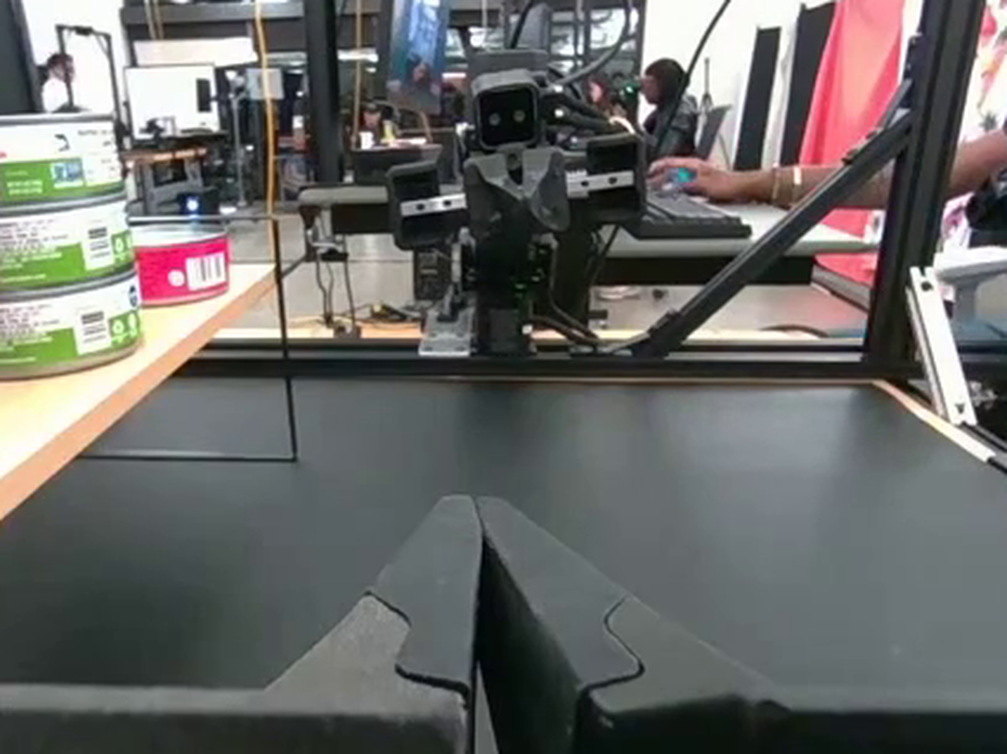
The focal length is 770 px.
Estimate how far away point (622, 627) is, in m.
0.068
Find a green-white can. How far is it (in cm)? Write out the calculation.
Location: (29, 334)
Edge pixels: (42, 291), (55, 375)
Span in pixels = √((55 − 42)² + (375 − 291)²) = 85 px
Actual span ≈ 3.3 cm
Distance from the camera = focal length × actual span ÷ span in pixels = 770 × 3.3 ÷ 85 = 29.9 cm
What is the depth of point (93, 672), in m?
0.369
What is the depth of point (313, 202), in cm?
119.4
